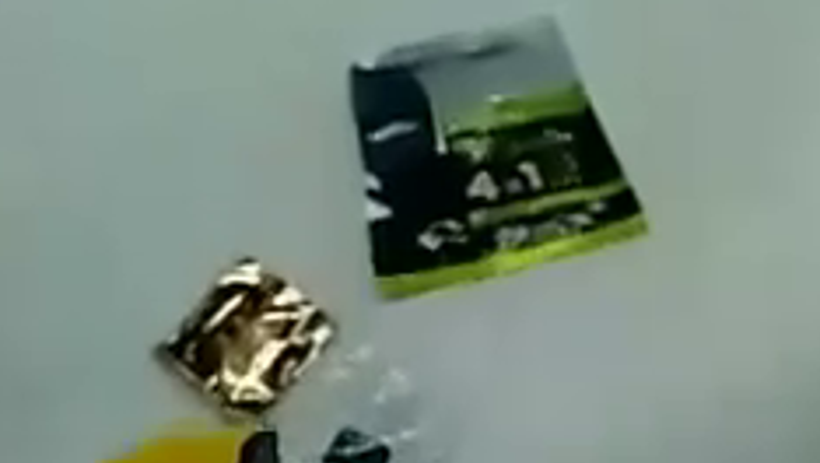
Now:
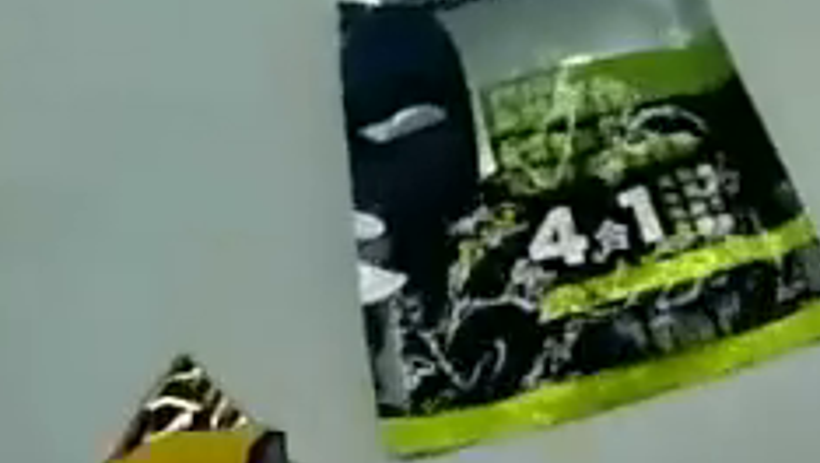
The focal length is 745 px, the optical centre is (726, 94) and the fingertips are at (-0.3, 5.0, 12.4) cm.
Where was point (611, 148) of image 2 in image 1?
[515, 142]
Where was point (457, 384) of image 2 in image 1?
[425, 258]
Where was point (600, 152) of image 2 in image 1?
[508, 144]
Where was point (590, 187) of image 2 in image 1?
[501, 161]
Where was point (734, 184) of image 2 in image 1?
[584, 162]
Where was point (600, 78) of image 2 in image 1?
[509, 108]
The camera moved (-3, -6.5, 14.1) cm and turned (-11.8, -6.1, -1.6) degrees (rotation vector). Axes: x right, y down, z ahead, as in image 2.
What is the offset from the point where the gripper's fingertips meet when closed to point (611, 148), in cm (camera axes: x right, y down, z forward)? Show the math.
In image 1: (515, 142)
Lens distortion: small
With the camera's turn undone = (515, 142) rotated by (11.8, 6.1, 1.6) degrees = (598, -16)
Parallax in y = -16 − 148 = -164 px
Pixels from centre = -16 − 94 = -110 px
Depth = (focal length × move down − pixels from centre × move ahead) / parallax = (745 × (-6.5) − (-110) × 14.1) / (-164) = (-4842.5 − (-1551)) / (-164) = -3291.5 / (-164) = 20.1 cm
Right of the camera = (x − centre x) × depth / focal length = (611 − 726) × 20.1 / 745 = -3.1 cm
Down from the camera = (y − centre y) × depth / focal length = (148 − 94) × 20.1 / 745 = 1.5 cm
From the fingertips = (right, down, depth) − fingertips = (-3.1, 1.5, 20.1) − (-0.3, 5.0, 12.4) = (-2.8, -3.5, 7.7) cm
Between the fingers? no
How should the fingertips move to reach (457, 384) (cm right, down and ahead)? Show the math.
In image 1: (425, 258)
Lens distortion: noticeable, but triangulation still works here
With the camera's turn undone = (425, 258) rotated by (11.8, 6.1, 1.6) degrees = (517, 92)
Parallax in y = 92 − 384 = -292 px
Pixels from centre = 92 − 94 = -2 px
Depth = (focal length × move down − pixels from centre × move ahead) / parallax = (745 × (-6.5) − (-2) × 14.1) / (-292) = (-4842.5 − (-28.2)) / (-292) = -4814.3 / (-292) = 16.5 cm
Right of the camera ≈ -6.6 cm
Down from the camera ≈ 7.1 cm
From the fingertips = (right, down, depth) − fingertips = (-6.6, 7.1, 16.5) − (-0.3, 5.0, 12.4) = (-6.3, 2.1, 4.1) cm
Between the fingers? no
